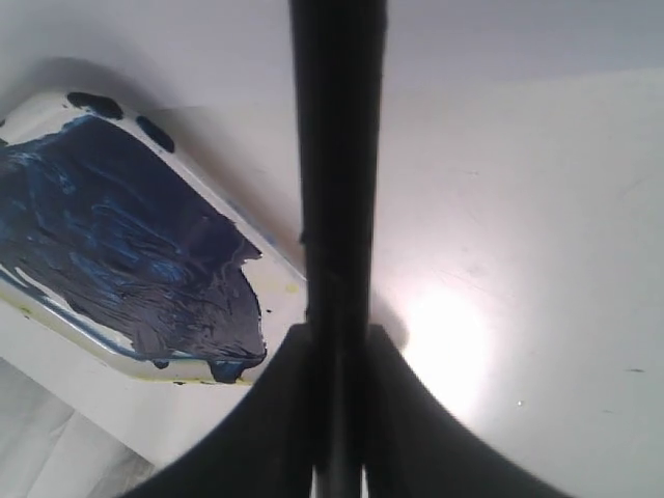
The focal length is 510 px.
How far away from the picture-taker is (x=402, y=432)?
0.232ft

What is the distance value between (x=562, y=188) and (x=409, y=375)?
72 mm

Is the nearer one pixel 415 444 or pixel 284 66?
pixel 415 444

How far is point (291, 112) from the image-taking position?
143 millimetres

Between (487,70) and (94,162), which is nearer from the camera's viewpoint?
(487,70)

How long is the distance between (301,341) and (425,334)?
0.128 metres

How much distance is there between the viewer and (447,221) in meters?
0.156

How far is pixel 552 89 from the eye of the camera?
0.368 ft

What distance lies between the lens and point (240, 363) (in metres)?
0.311

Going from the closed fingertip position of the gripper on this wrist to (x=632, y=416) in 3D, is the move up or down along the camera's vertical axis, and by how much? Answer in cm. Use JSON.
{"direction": "down", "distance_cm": 4.6}

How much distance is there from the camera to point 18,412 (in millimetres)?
685

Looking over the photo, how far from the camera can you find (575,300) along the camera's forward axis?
16.5cm

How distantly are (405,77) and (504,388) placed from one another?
0.535 ft

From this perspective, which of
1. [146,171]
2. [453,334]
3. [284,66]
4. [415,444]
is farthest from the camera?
[453,334]

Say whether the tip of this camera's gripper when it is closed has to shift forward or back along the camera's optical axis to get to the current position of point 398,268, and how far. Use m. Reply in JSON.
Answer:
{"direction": "forward", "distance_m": 0.065}

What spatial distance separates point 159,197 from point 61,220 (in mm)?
74

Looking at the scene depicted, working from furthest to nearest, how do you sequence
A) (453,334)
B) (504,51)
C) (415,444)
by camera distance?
(453,334)
(504,51)
(415,444)

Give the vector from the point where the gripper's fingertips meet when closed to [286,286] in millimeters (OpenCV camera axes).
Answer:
(-21, -5, 100)

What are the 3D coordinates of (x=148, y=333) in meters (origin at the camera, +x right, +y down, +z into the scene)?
(-0.117, 0.069, 0.328)

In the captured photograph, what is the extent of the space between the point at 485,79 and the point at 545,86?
0.013 m

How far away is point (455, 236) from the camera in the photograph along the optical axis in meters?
0.160

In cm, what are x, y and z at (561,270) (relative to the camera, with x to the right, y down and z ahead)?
(7.0, 1.4, 15.6)

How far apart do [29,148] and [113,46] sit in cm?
7.4

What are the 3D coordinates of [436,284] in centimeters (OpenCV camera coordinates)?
(3.8, 2.1, 18.5)

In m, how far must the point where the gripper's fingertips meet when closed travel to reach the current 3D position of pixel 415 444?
0.053

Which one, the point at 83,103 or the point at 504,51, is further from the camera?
the point at 83,103

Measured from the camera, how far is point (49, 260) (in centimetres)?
28.5
